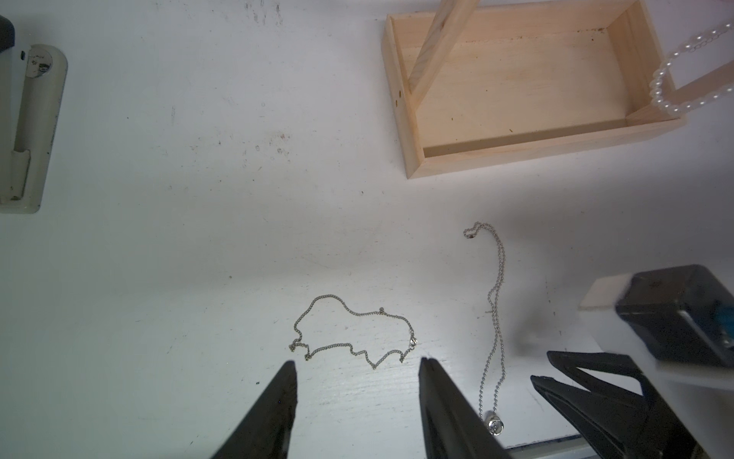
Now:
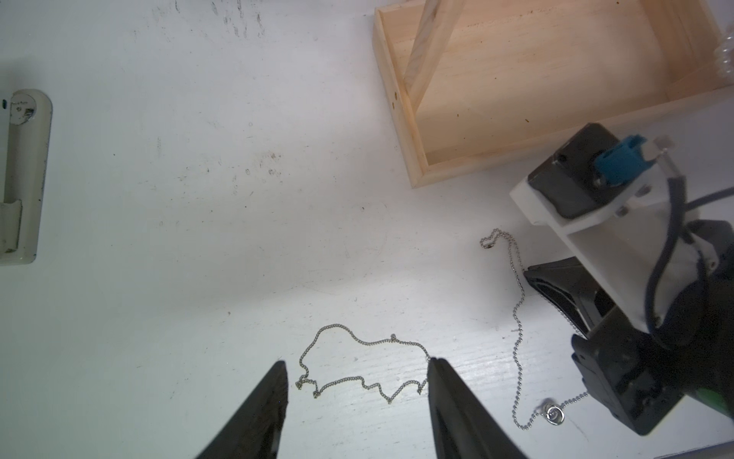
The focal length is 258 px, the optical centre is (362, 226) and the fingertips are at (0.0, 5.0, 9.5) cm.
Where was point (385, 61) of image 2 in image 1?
[392, 62]
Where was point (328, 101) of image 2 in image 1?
[337, 93]
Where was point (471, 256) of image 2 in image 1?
[455, 243]
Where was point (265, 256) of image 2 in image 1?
[268, 227]
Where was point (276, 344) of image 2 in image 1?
[273, 309]
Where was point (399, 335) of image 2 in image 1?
[387, 308]
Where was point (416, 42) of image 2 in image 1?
[423, 48]
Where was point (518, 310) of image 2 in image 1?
[492, 295]
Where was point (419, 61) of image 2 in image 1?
[424, 64]
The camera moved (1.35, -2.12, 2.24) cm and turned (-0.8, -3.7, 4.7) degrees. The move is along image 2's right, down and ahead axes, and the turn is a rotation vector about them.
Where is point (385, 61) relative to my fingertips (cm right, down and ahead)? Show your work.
Same point in image 1: (392, 62)
Lens distortion: small, but non-square pixels can throw off triangulation
Estimated depth ≈ 23.7 cm
Right of the camera ≈ 2.1 cm
Down from the camera ≈ -14.3 cm
Offset = (right, down, depth) - fingertips = (2.1, -14.3, 23.7) - (0.0, 5.0, 9.5) = (2.1, -19.3, 14.2) cm
If I closed now, would that point be between the fingertips? no
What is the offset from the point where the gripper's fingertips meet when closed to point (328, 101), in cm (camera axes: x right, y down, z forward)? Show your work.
Same point in image 1: (337, 93)
Lens distortion: small
Corrected for the turn = (337, 93) rotated by (0.8, 3.7, -4.7) degrees = (343, 91)
Shift in x = 343 - 328 = 15 px
Pixels from centre = 343 - 362 = -19 px
Depth = (focal length · move right - pixels from centre · move ahead) / shift = (258 · 1.35 - (-19) · 2.24) / 15 = (348.3 - (-42.56)) / 15 = 390.86 / 15 = 26.1 cm
Right of the camera ≈ -3.4 cm
Down from the camera ≈ -11.8 cm
Offset = (right, down, depth) - fingertips = (-3.4, -11.8, 26.1) - (0.0, 5.0, 9.5) = (-3.4, -16.8, 16.6) cm
If I closed now, would that point be between the fingertips? no
